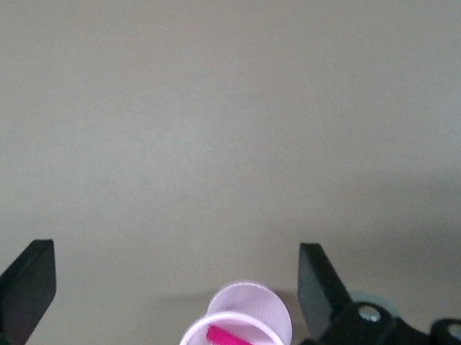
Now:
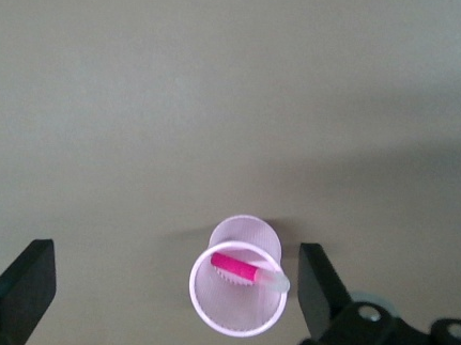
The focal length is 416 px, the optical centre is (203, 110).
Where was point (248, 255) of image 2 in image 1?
[252, 333]
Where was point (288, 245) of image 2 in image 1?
[298, 323]
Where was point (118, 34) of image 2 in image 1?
[128, 68]
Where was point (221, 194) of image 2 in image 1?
[226, 255]
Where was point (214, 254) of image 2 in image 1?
[211, 327]
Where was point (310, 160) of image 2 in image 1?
[331, 223]
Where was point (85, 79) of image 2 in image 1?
[88, 113]
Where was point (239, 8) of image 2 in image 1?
[259, 47]
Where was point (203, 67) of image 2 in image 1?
[216, 109]
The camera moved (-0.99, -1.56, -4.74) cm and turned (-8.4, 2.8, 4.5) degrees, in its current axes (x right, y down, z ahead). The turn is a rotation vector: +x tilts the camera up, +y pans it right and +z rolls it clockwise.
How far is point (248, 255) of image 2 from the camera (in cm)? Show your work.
Same point in image 1: (252, 333)
Lens distortion: small
Without the rotation = (252, 333) rotated by (8.4, -2.8, -4.5) degrees = (243, 256)
Disparity in x = 243 - 248 = -5 px, too small to triangulate
Depth ~ 43.5 cm
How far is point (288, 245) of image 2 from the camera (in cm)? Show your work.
Same point in image 1: (298, 323)
Lens distortion: small
Without the rotation = (298, 323) rotated by (8.4, -2.8, -4.5) degrees = (285, 243)
Disparity in x = 285 - 288 = -3 px, too small to triangulate
Depth ~ 46.7 cm
